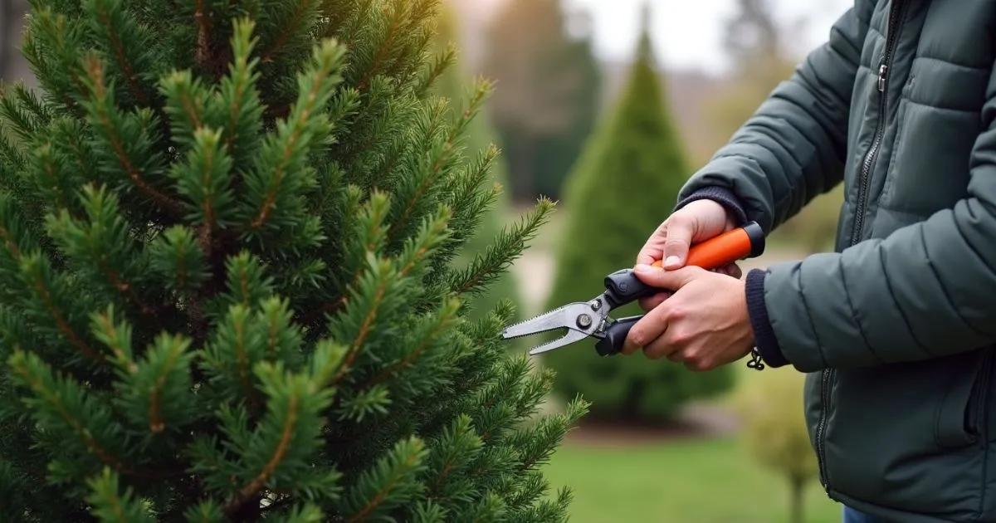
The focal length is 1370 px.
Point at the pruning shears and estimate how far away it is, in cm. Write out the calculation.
Location: (627, 294)
Opposite edges: (504, 338), (763, 232)
Size in the image = √((763 − 504)² + (338 − 232)²) = 280 px
Physical size ≈ 24.5 cm
Depth = focal length × physical size / size in the image = 1370 × 24.5 / 280 = 119.9 cm
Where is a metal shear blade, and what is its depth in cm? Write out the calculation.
Location: (559, 320)
Opposite edges: (503, 337), (601, 317)
Size in the image = √((601 − 503)² + (337 − 317)²) = 100 px
Physical size ≈ 8.7 cm
Depth = focal length × physical size / size in the image = 1370 × 8.7 / 100 = 119.2 cm
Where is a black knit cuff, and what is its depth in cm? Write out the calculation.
Location: (762, 320)
Opposite edges: (750, 271), (773, 367)
Size in the image = √((773 − 750)² + (367 − 271)²) = 99 px
Physical size ≈ 7.8 cm
Depth = focal length × physical size / size in the image = 1370 × 7.8 / 99 = 107.9 cm
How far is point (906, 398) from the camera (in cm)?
108.8
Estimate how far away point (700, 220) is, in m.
1.213
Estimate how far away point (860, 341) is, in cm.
104.1
